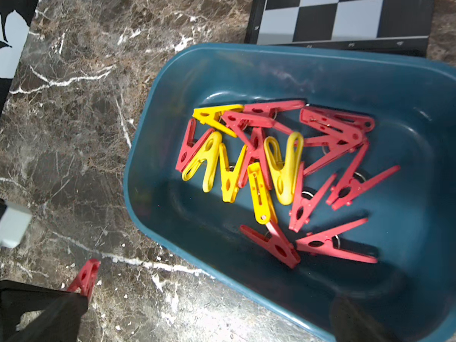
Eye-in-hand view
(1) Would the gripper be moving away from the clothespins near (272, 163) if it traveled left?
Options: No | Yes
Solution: Yes
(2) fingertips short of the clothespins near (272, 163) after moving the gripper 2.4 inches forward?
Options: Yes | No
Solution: Yes
